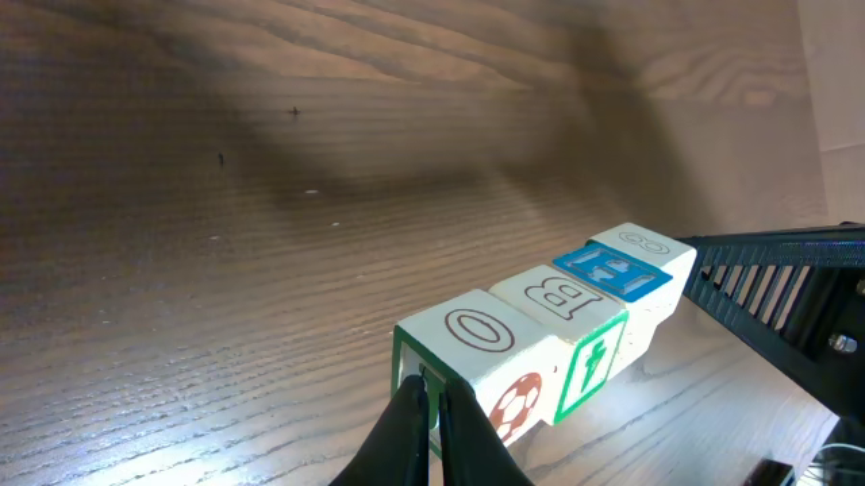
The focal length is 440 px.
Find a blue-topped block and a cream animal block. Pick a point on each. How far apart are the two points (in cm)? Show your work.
Blue-topped block: pixel (619, 274), depth: about 13.2 cm
Cream animal block: pixel (577, 312), depth: about 11.4 cm
Offset across the image: about 2.0 cm
Depth offset = 13.2 - 11.4 = 1.8 cm
Total distance = sqrt(offset across the image^2 + depth offset^2) = sqrt(2.0^2 + 1.8^2) = 2.7 cm
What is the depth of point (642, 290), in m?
0.127
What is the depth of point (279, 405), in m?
0.179
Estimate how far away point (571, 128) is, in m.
0.307
